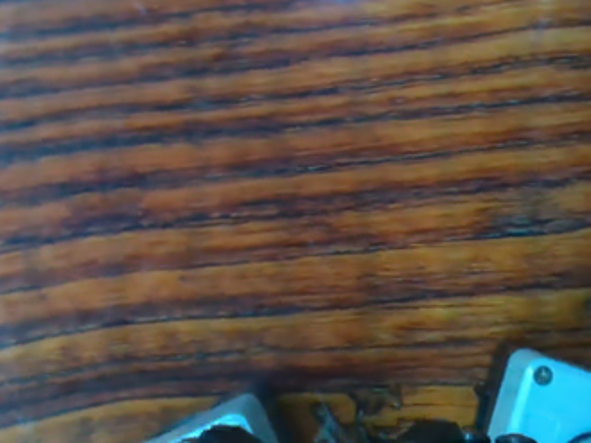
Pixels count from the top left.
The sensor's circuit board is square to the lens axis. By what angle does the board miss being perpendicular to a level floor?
Approx. 85 degrees.
